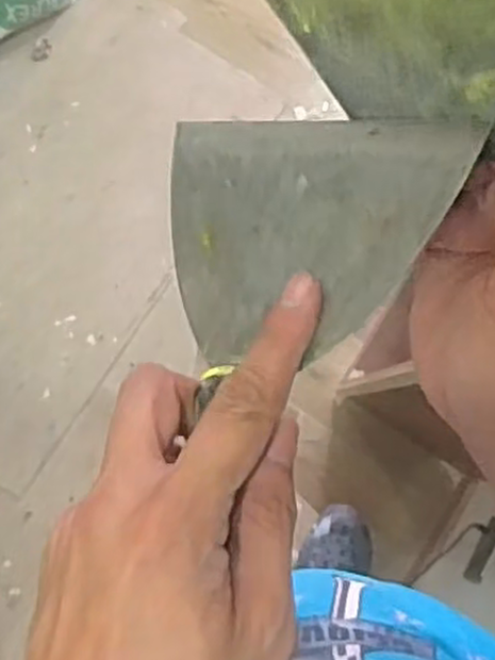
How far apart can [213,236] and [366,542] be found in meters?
1.175

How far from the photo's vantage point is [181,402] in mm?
288

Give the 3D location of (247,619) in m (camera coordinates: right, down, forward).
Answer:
(-0.001, 0.083, 0.246)

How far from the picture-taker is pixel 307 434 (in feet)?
5.834

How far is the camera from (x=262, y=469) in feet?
0.906

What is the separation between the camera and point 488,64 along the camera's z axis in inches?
9.33

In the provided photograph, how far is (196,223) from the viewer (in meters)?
0.323

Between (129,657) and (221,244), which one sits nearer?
(129,657)

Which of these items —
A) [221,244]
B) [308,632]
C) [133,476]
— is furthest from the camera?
[308,632]

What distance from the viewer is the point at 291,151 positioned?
0.298m

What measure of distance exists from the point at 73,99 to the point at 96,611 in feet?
5.705

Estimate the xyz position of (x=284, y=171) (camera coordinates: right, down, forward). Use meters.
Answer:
(0.014, -0.062, 0.300)

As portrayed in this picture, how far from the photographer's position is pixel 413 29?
24.4cm

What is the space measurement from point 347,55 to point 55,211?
5.282 feet

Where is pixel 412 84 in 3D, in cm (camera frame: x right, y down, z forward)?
(5.6, -8.3, 25.8)

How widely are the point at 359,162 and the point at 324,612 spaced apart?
0.227 m

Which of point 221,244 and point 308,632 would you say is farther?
point 308,632

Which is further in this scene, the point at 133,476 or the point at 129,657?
the point at 133,476

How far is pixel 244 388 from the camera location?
0.261 meters

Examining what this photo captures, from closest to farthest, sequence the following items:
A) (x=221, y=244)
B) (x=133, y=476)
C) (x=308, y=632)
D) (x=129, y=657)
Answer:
(x=129, y=657)
(x=133, y=476)
(x=221, y=244)
(x=308, y=632)

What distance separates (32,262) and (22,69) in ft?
1.572

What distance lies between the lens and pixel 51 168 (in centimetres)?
180.5
